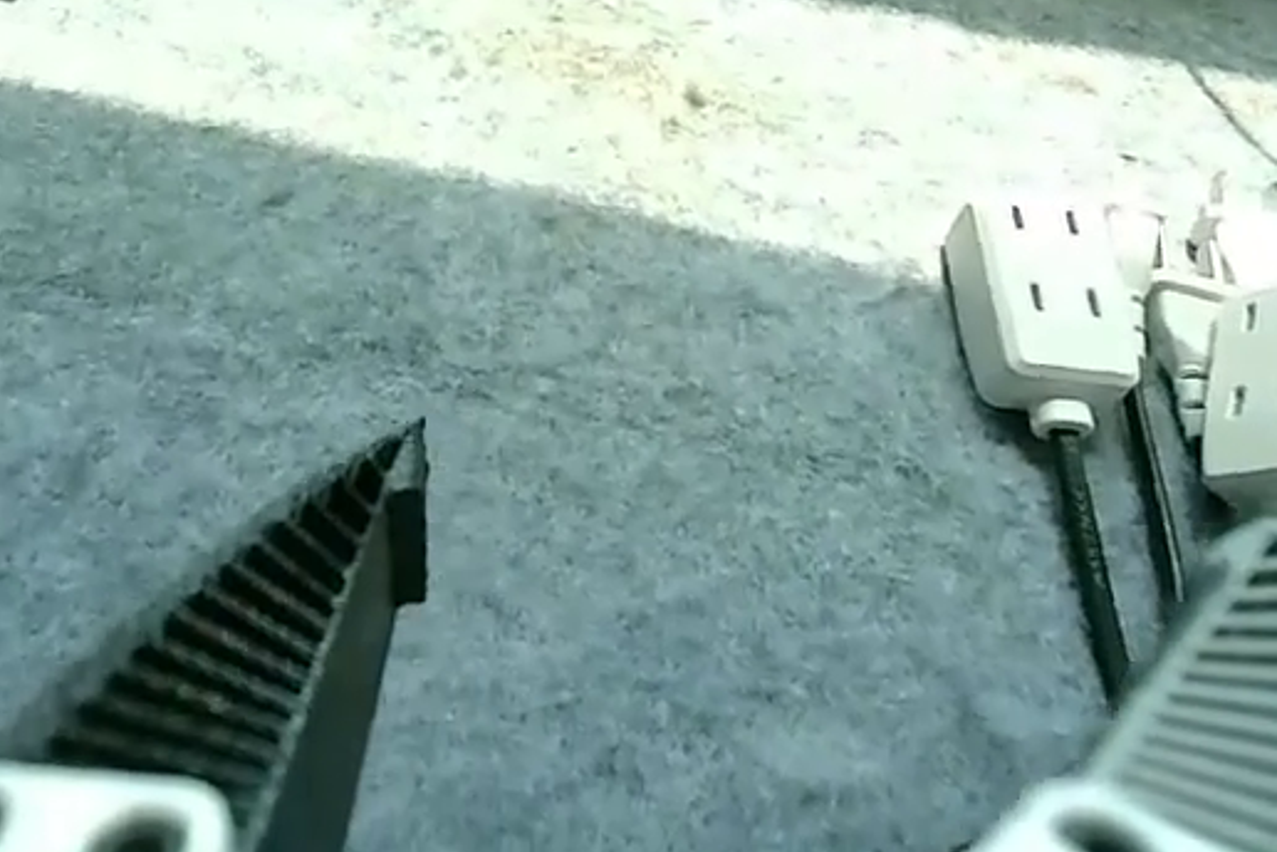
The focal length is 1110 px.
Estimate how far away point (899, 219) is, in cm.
27.4
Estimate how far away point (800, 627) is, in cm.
20.9
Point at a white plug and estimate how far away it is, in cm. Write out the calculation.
Position in the image: (1048, 315)
Endpoints: (1021, 200), (1072, 430)
Size in pixels = √((1072 - 1021)² + (430 - 200)²) = 236 px
Physical size ≈ 5.3 cm
Depth = focal length × physical size / size in pixels = 1110 × 5.3 / 236 = 24.9 cm
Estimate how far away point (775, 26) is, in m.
0.32
